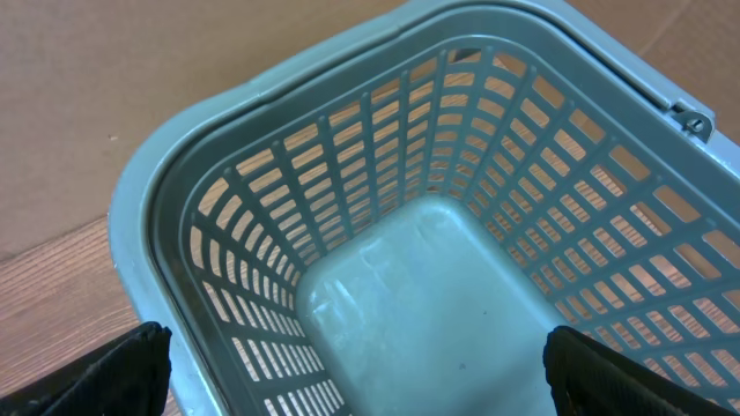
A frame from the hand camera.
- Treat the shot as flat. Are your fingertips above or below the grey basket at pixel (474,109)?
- below
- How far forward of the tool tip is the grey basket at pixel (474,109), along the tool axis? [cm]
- 24.2 cm
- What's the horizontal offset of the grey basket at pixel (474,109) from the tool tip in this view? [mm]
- right by 87 mm
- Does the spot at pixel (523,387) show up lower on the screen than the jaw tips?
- yes
